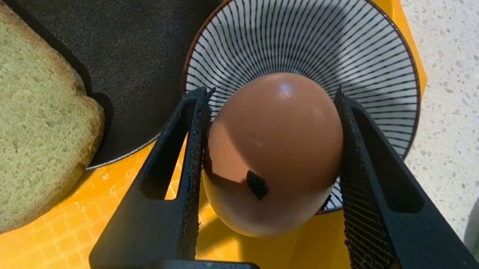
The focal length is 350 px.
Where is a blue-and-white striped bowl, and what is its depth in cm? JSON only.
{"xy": [306, 28], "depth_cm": 16.8}
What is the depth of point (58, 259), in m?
0.20
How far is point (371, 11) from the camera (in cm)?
15.5
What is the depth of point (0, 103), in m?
0.17
